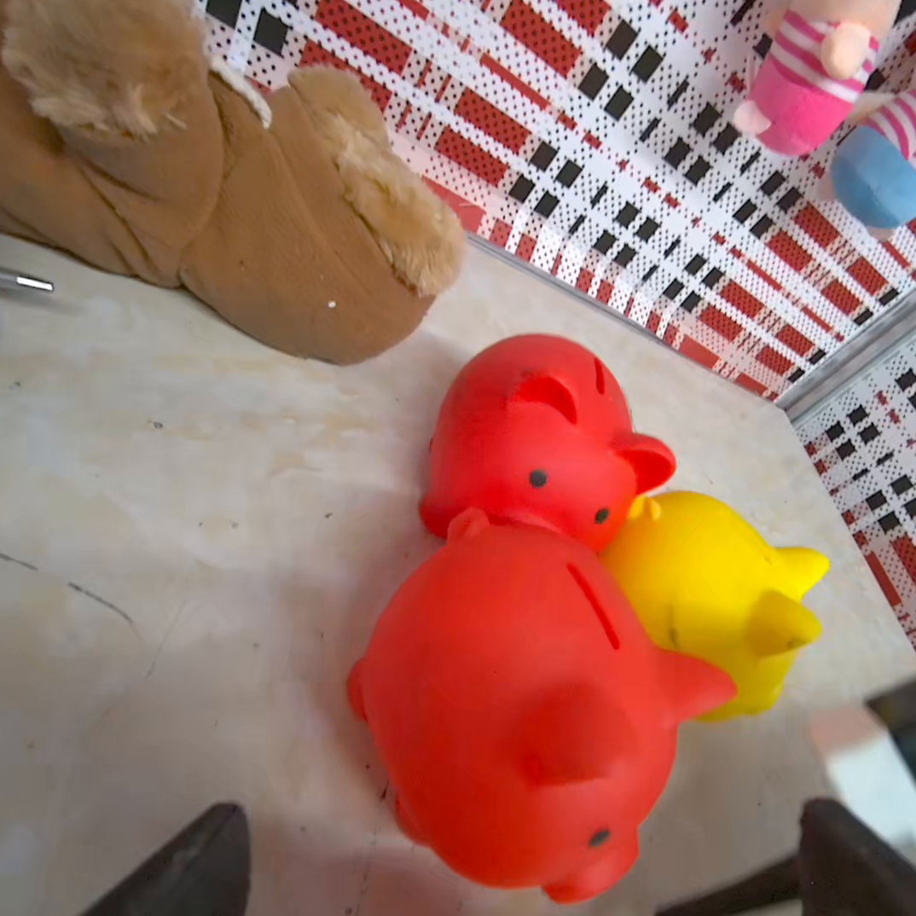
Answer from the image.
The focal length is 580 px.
**If I want the fingers aimed exactly at the brown teddy bear, how do I shift them without going forward in m? Answer in JSON. Count right and down as positive.**
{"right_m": -0.132, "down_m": -0.099}

**tcp to the brown teddy bear along the approach axis, how far
In m, please. Answer in JSON.**
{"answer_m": 0.157}

**Determine whether the yellow piggy bank is within 0.3 m of the end-effector fingertips. Answer in JSON.**
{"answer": true}

**How far is the pig seen at x=520, y=698 from where the fingertips are in m? Answer in JSON.**
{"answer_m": 0.074}

